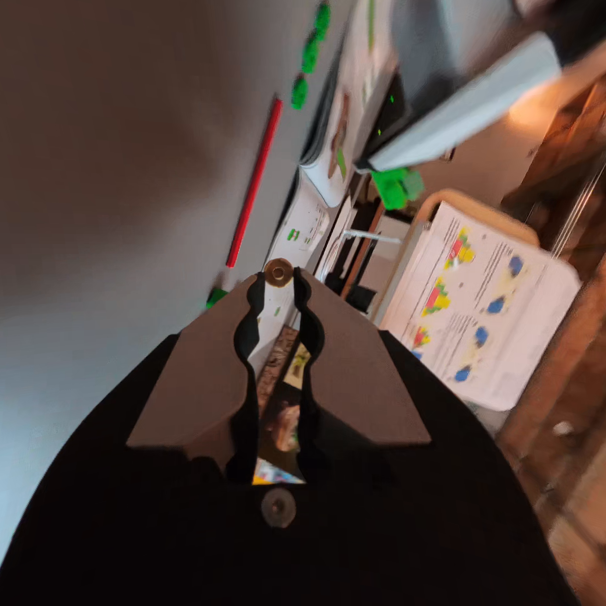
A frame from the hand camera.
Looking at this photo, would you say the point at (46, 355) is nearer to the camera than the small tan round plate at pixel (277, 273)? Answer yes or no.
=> Yes
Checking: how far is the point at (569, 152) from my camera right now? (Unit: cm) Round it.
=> About 509 cm
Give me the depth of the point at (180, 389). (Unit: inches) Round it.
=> About 3 in
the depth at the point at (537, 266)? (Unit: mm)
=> About 544 mm
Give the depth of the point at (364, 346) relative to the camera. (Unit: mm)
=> About 91 mm
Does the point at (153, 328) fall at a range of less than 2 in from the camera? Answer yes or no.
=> No
